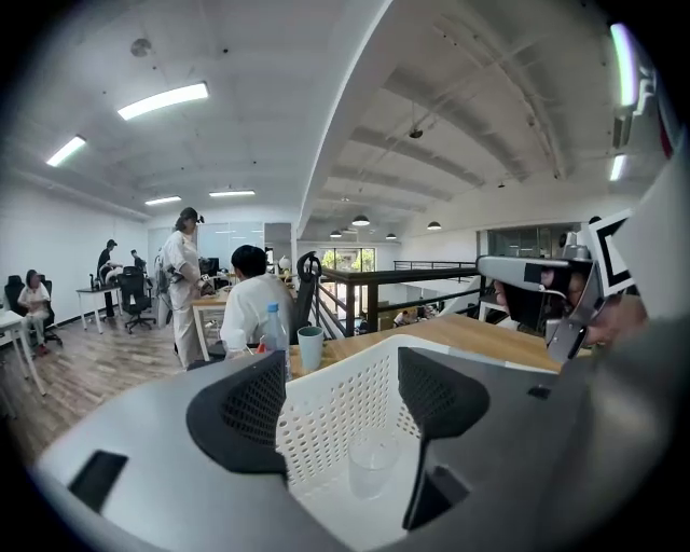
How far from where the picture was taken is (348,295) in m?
0.95

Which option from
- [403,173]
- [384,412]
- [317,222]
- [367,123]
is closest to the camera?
[384,412]

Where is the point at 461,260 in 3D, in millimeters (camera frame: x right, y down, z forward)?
(4317, -359, 5123)

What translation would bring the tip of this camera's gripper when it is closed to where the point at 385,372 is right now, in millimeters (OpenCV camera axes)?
(60, 111, 121)

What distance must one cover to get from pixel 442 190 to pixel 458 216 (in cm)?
115.8

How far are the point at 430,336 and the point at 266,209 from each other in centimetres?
544.6

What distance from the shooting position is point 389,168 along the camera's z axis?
13.834ft

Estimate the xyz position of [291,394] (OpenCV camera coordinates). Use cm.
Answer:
(-5.3, 12.7, 13.9)

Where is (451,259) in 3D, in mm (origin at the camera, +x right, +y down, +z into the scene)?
(4103, -417, 5493)

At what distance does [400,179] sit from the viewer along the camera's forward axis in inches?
192.50

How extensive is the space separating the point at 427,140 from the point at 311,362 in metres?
4.46

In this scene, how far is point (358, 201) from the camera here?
19.464ft

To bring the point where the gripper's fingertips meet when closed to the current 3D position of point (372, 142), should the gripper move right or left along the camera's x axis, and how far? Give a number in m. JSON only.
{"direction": "right", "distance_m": 0.633}

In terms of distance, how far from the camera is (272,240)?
4983 millimetres

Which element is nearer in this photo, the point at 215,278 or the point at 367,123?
the point at 367,123

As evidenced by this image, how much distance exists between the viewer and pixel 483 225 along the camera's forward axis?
434.9cm

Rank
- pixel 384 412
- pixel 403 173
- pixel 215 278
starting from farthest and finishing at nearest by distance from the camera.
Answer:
1. pixel 403 173
2. pixel 215 278
3. pixel 384 412

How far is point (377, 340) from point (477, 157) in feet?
17.16

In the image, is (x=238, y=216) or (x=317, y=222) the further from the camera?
(x=317, y=222)

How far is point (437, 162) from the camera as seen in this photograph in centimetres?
350.7

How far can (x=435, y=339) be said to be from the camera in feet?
2.11

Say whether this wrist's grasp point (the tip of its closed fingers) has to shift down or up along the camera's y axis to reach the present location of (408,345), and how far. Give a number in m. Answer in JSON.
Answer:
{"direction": "down", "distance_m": 0.068}

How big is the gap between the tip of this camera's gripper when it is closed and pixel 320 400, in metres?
0.11

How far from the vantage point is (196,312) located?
1.13m

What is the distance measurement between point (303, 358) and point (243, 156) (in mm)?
4675

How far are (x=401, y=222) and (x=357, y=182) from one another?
3.49 meters

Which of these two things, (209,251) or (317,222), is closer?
(209,251)
